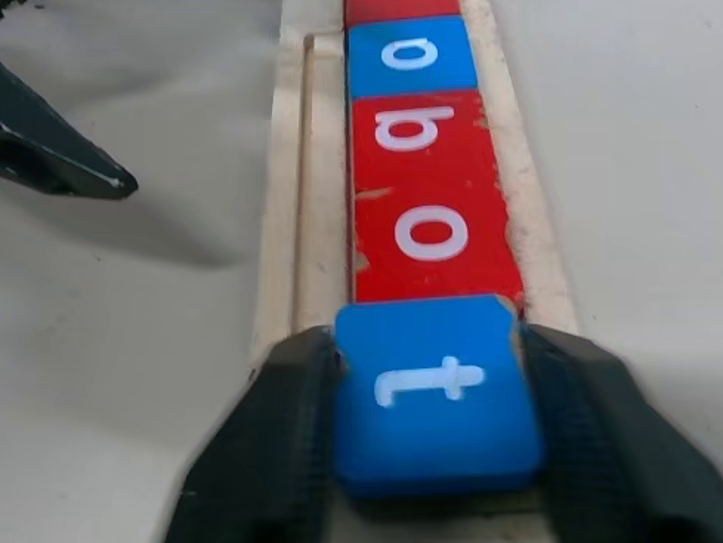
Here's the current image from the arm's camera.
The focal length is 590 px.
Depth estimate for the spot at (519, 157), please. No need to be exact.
That's 134 mm.
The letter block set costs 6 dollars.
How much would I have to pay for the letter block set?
The letter block set costs 6 dollars.
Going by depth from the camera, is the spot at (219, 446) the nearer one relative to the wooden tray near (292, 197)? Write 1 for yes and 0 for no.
1
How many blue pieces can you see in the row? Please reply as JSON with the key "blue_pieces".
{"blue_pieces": 2}
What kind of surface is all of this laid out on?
A plain, pale grey-white surface
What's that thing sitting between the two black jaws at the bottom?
It's a blue block with a white letter t on it.
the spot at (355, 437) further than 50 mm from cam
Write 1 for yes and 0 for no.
1
